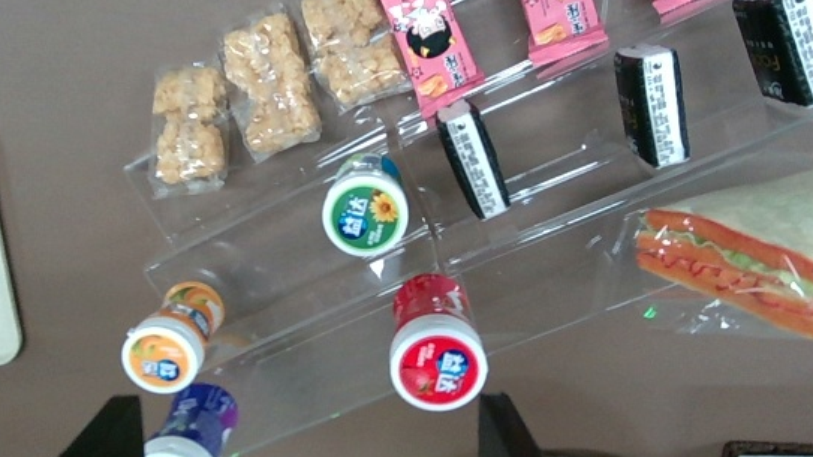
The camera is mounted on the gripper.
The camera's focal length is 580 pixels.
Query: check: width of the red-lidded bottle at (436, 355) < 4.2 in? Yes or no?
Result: yes
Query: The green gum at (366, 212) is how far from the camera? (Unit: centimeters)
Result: 37.0
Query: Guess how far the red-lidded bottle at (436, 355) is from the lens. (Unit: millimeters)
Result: 325
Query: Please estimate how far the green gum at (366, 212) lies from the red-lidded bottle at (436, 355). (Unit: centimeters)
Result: 10.0
